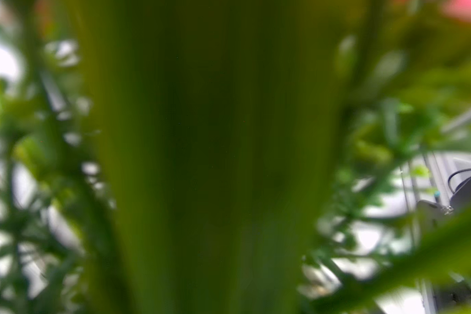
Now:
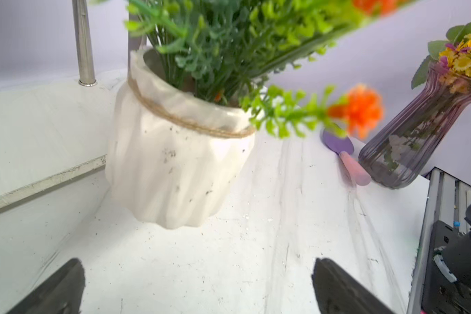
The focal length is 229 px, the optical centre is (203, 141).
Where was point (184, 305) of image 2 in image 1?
out of view
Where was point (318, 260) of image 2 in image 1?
moved
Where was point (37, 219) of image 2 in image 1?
out of view
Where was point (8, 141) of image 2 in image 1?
out of view
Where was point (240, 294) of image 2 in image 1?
out of view
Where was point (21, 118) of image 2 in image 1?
out of view
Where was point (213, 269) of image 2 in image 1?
out of view
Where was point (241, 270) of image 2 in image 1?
out of view
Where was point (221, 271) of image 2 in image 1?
out of view
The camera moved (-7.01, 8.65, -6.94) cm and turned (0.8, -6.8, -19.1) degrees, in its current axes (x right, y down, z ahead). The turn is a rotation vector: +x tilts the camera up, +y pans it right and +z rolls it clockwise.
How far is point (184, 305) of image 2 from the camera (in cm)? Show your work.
Match in image 1: out of view, so can't triangulate
Depth ≈ 24.6 cm
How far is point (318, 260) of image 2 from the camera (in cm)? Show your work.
Match in image 1: it moved, so can't triangulate
Depth ≈ 9.7 cm
